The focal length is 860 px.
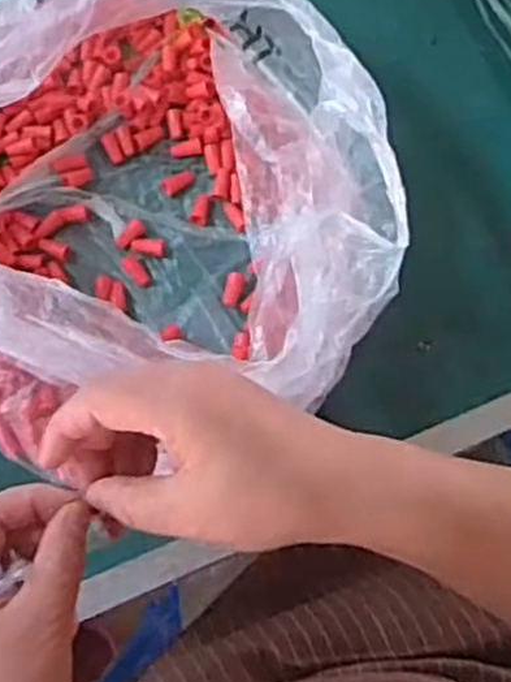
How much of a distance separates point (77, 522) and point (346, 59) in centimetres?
33.8

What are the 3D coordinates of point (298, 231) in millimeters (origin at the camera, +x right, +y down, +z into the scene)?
(27, -70, 546)

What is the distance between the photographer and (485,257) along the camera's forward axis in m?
0.63

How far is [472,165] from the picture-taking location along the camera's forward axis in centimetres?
65.3

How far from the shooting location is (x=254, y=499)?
14.19 inches

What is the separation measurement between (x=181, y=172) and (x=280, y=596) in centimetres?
29.7

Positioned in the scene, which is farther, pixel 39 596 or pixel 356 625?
pixel 356 625

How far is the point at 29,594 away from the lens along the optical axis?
0.37 m

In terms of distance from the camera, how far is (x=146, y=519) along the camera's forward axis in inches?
14.74

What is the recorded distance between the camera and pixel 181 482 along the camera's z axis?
36.7cm

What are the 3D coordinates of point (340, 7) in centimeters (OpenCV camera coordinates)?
(6.9, -27.1, 68.2)

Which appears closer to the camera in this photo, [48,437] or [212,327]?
[48,437]

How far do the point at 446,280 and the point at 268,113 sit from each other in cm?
17.3

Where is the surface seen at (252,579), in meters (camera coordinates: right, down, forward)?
(-0.004, 0.165, 0.638)

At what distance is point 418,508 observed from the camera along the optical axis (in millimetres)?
375

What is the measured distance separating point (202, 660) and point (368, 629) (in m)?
0.11

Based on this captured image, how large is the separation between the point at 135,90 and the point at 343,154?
0.16 metres

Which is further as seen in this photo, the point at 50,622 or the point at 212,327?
the point at 212,327

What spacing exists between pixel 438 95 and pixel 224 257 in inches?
8.64

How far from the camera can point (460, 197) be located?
644 millimetres

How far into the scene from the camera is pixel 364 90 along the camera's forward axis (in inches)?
21.13
